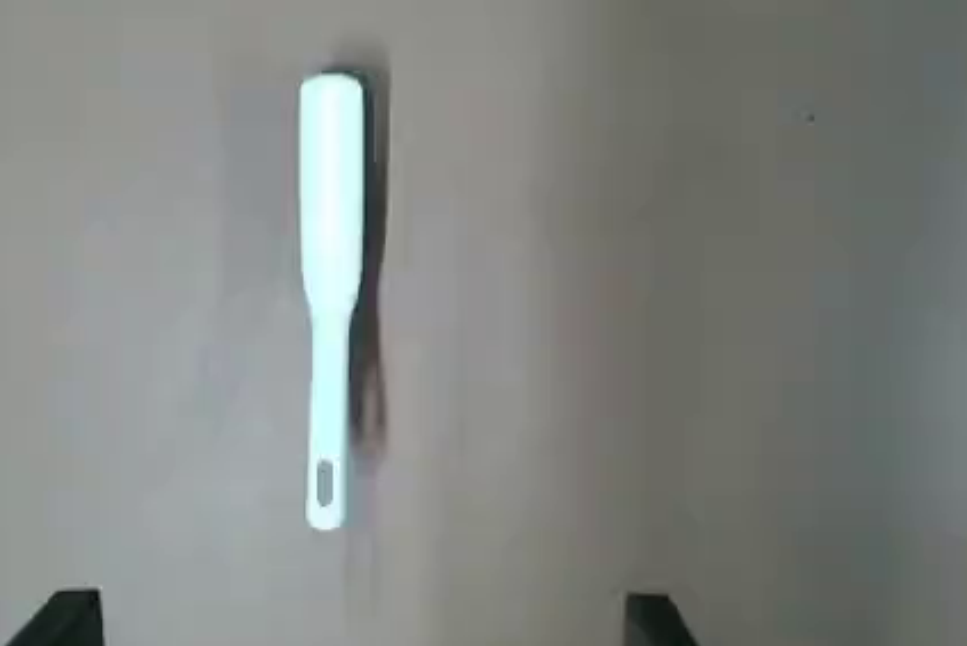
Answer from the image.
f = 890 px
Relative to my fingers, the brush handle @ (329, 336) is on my left.
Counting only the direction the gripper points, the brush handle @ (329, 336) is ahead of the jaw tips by 40.0 cm.
